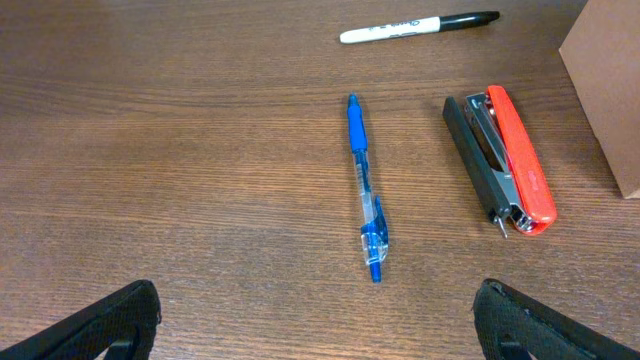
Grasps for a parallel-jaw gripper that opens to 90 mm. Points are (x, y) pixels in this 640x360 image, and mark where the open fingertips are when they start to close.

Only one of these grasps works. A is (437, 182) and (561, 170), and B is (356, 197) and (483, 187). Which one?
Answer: A

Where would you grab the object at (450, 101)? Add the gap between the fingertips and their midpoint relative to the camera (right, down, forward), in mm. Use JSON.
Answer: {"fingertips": [[447, 166], [539, 154]], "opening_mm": 59, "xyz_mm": [112, -13, 211]}

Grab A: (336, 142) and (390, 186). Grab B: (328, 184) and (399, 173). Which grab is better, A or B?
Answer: B

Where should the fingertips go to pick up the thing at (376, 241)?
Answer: [[342, 180], [385, 176]]

